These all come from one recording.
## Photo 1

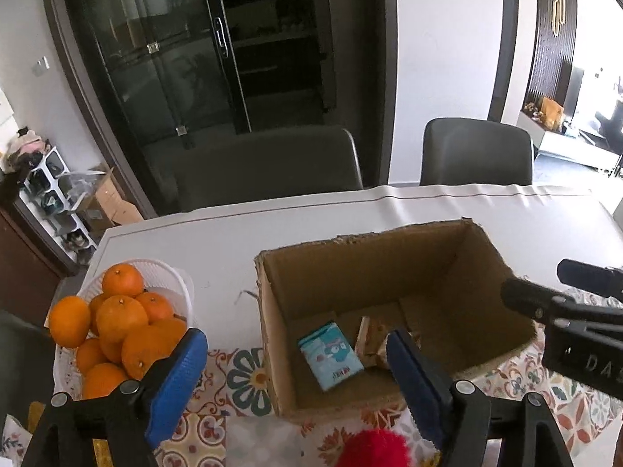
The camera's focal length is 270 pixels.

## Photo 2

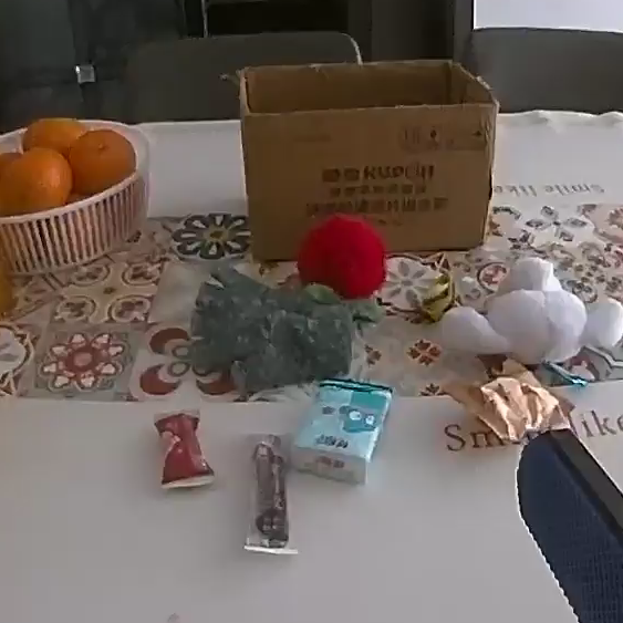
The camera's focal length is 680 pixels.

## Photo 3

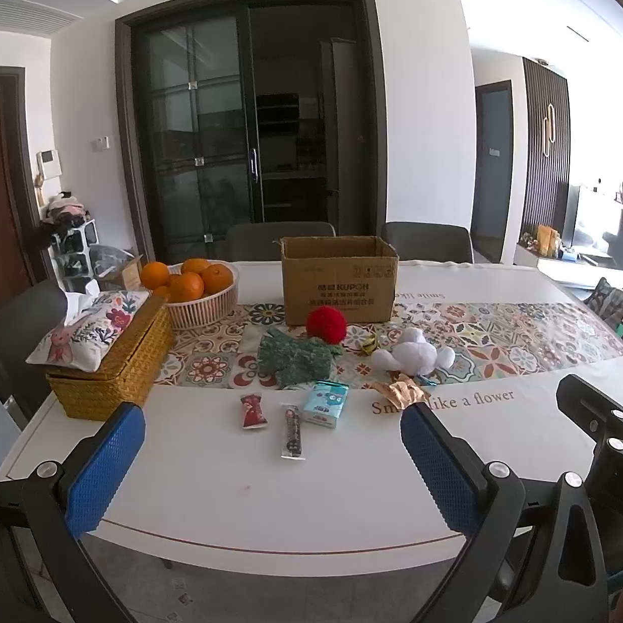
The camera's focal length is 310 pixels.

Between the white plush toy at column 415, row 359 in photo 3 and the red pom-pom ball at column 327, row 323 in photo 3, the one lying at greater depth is the red pom-pom ball.
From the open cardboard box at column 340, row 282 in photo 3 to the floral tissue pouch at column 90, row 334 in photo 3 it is 0.456 metres.
